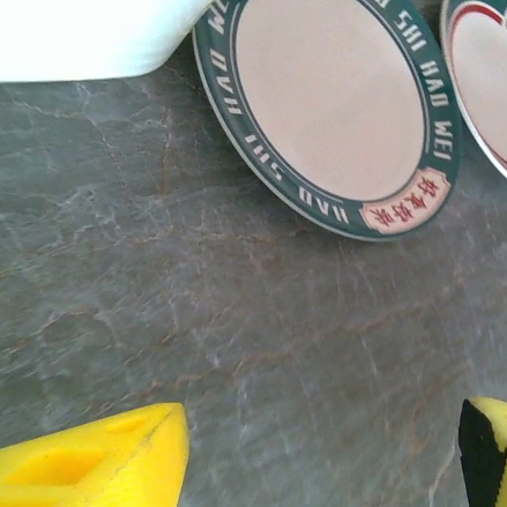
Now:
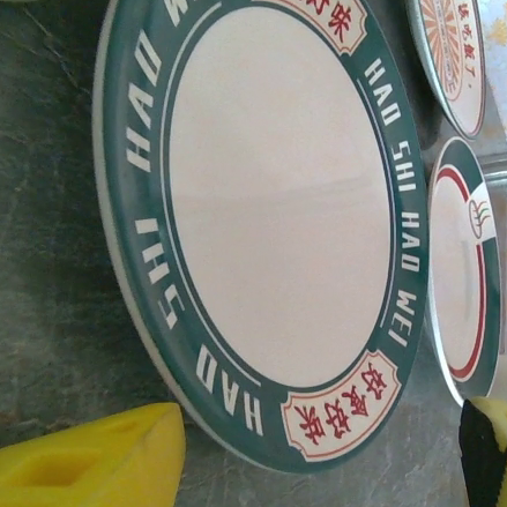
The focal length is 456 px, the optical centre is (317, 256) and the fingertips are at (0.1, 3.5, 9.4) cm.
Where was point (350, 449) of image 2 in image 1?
[415, 226]
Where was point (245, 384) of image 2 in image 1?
[332, 202]
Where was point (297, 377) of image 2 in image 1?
[368, 195]
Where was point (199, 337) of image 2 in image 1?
[296, 182]
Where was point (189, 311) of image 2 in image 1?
[286, 172]
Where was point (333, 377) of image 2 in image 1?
[395, 191]
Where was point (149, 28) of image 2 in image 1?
[213, 44]
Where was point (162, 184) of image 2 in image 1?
[249, 116]
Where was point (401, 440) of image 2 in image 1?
[480, 228]
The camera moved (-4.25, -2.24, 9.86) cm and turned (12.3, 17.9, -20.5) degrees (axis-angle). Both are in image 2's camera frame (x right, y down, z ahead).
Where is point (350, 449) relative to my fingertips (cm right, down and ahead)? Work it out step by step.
In image 1: (415, 226)
Lens distortion: small
Corrected for the turn = (415, 226) rotated by (-12.3, -17.9, 20.5) degrees = (260, 334)
Shift in y = 334 − 449 = -115 px
Pixels from centre = 334 − 256 = 78 px
Depth = (focal length × move down − pixels from centre × move ahead) / shift = (456 × (-2.24) − 78 × 9.86) / (-115) = (-1021.44 − 769.08) / (-115) = -1790.52 / (-115) = 15.6 cm
Right of the camera = (x − centre x) × depth / focal length = (350 − 317) × 15.6 / 456 = 1.1 cm
Down from the camera = (y − centre y) × depth / focal length = (449 − 256) × 15.6 / 456 = 6.6 cm
From the fingertips = (right, down, depth) − fingertips = (1.1, 6.6, 15.6) − (0.1, 3.5, 9.4) = (1.0, 3.1, 6.2) cm
Would closing now pinch that exact spot? no
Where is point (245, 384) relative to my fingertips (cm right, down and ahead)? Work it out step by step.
In image 1: (332, 202)
Lens distortion: small
Corrected for the turn = (332, 202) rotated by (-12.3, -17.9, 20.5) degrees = (190, 282)
Shift in y = 282 − 384 = -102 px
Pixels from centre = 282 − 256 = 26 px
Depth = (focal length × move down − pixels from centre × move ahead) / shift = (456 × (-2.24) − 26 × 9.86) / (-102) = (-1021.44 − 256.36) / (-102) = -1277.8 / (-102) = 12.5 cm
Right of the camera = (x − centre x) × depth / focal length = (245 − 317) × 12.5 / 456 = -2.0 cm
Down from the camera = (y − centre y) × depth / focal length = (384 − 256) × 12.5 / 456 = 3.5 cm
From the fingertips = (right, down, depth) − fingertips = (-2.0, 3.5, 12.5) − (0.1, 3.5, 9.4) = (-2.1, 0.0, 3.1) cm
Would closing now pinch that exact spot? no
